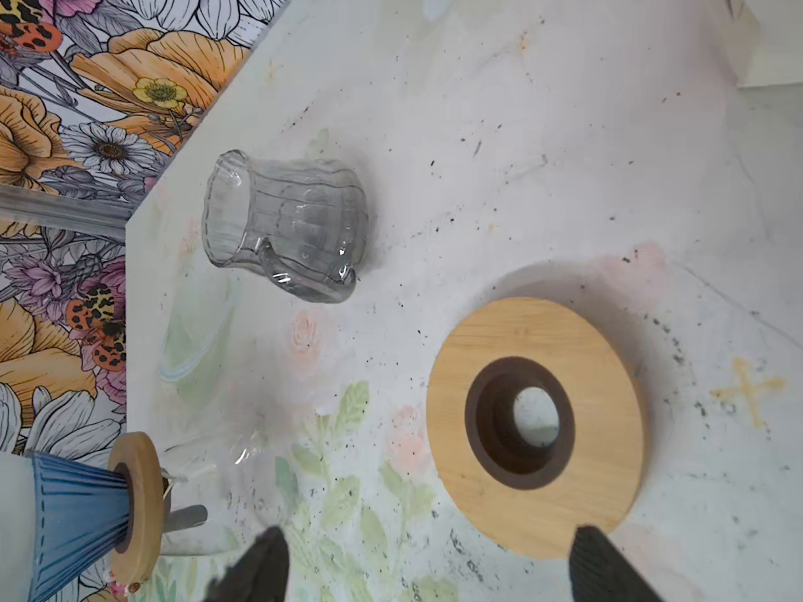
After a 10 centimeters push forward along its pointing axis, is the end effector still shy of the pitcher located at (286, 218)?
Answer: Yep
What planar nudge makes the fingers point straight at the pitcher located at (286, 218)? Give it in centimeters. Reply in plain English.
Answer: Go 9.3 centimeters to the left and 0.7 centimeters up.
